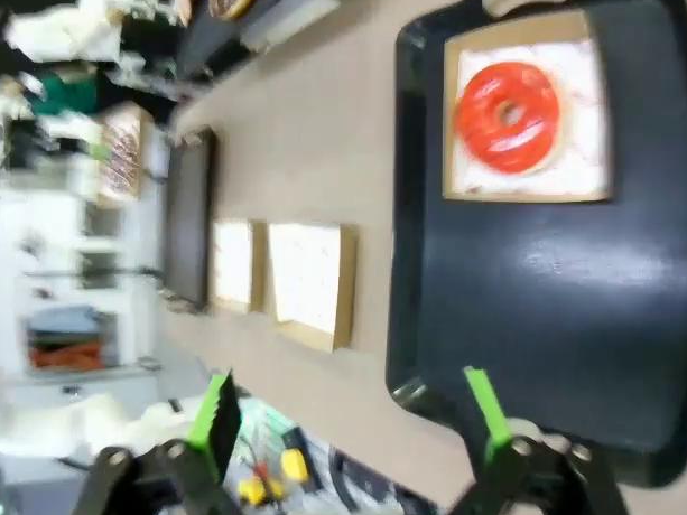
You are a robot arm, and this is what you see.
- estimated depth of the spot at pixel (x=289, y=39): 0.562 metres.
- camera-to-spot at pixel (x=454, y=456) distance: 0.346 metres.
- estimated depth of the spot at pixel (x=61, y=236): 3.208 metres.
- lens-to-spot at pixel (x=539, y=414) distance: 0.285 metres.
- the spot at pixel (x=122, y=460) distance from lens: 0.080 metres.
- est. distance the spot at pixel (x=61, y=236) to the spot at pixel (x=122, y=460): 4.086 metres.
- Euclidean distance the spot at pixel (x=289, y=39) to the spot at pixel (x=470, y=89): 0.385 metres.
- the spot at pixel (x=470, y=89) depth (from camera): 0.291 metres.
